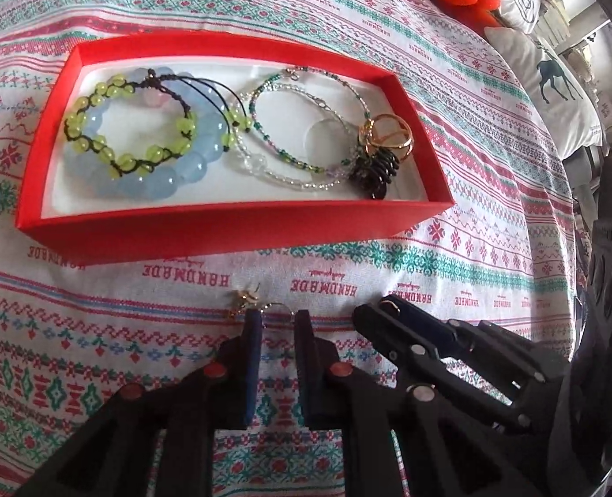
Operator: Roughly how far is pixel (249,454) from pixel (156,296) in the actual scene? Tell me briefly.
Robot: roughly 8.9 cm
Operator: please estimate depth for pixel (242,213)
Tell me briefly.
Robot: Close to 8.0 cm.
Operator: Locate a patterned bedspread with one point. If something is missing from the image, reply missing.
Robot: (488,219)
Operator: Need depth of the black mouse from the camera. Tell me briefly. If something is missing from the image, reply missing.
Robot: missing
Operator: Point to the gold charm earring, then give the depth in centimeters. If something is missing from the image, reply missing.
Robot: (243,300), 12.3 cm
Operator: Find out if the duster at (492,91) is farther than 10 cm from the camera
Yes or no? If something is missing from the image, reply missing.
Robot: missing
